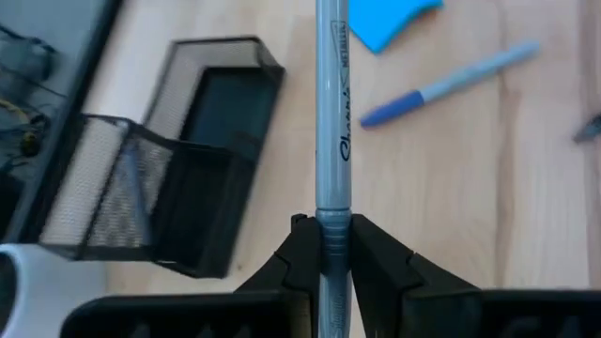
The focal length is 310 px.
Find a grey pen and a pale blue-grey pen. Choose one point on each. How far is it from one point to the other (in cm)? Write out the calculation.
Grey pen: at (332, 154), depth ≈ 9.8 cm
Pale blue-grey pen: at (476, 71), depth ≈ 23.2 cm
Difference across the image ≈ 14.3 cm
Depth difference = 23.2 − 9.8 = 13.4 cm
Distance = √(difference across the image² + depth difference²) = √(14.3² + 13.4²) = 19.6 cm
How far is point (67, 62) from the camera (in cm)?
221.8
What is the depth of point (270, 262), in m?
0.071
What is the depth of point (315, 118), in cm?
27.9
